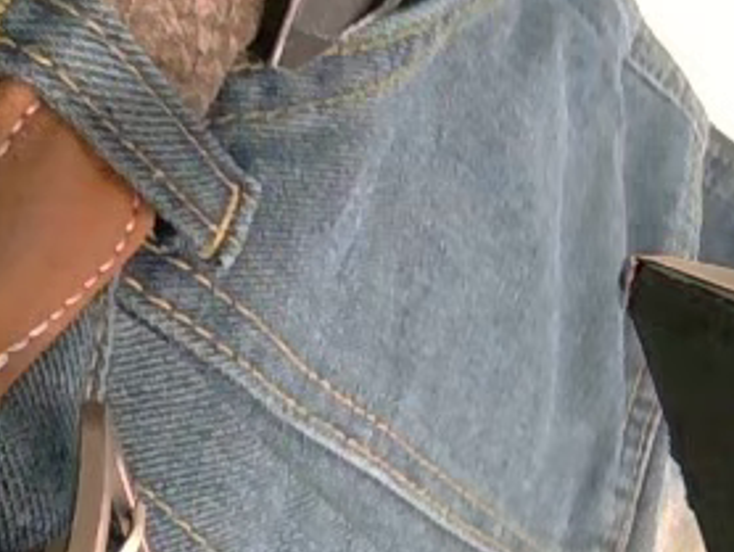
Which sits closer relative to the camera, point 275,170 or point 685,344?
point 685,344

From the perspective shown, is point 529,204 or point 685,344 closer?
point 685,344

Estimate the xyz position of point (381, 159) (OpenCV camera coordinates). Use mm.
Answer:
(2, -20, 180)

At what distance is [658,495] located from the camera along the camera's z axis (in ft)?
1.07

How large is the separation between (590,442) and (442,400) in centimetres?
9.4

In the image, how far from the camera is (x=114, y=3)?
0.368 feet

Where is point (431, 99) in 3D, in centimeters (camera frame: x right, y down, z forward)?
(1.2, -3.3, 19.9)

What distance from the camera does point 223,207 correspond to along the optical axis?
5.22 inches

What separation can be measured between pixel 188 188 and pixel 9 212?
2.7 centimetres

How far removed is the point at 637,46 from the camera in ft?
1.01

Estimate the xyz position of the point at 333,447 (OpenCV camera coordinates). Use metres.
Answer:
(-0.006, 0.029, 0.176)

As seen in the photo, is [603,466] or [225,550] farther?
[603,466]

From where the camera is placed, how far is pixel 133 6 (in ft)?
0.38

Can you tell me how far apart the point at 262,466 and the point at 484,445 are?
3.39 inches

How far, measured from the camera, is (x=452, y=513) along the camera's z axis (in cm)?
22.2

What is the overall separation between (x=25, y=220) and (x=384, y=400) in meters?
0.10

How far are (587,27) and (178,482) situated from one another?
17.4 centimetres

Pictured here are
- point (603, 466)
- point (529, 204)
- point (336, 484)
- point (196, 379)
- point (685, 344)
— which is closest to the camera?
point (685, 344)

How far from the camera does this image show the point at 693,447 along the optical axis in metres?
0.10

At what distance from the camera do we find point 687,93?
345 mm

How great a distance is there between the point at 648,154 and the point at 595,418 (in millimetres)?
83

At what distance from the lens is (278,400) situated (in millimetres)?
160

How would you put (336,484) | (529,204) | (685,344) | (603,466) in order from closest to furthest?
1. (685,344)
2. (336,484)
3. (529,204)
4. (603,466)
